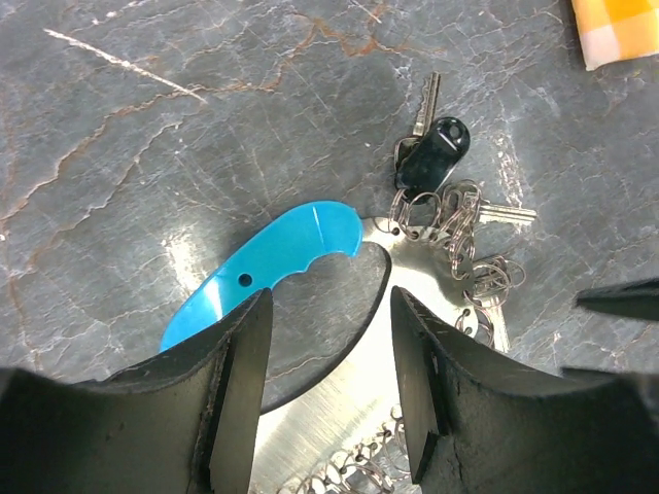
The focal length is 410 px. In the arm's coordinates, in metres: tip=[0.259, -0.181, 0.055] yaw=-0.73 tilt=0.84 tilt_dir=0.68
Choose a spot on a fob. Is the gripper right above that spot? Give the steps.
Fob: at (430, 162)
Spot straight below the gripper: (315, 282)
Gap right in the picture: about 0.054 m
Gap up in the picture: about 0.058 m
Picture right, in the arm's axes = (cos(yaw), sin(yaw)) = (cos(-0.73), sin(-0.73)) = (0.745, -0.667)
Picture up, in the arm's axes = (-sin(yaw), cos(yaw)) = (0.667, 0.745)
Move = gap right * picture right + gap up * picture up = 0.054 * (0.745, -0.667) + 0.058 * (0.667, 0.745) = (0.079, 0.007) m
New position = tip + move = (0.259, -0.181) + (0.079, 0.007) = (0.338, -0.174) m
Length of the move = sqrt(0.079^2 + 0.007^2) = 0.079 m
Lined up (within 0.02 m)? 0.079 >= 0.02, so no
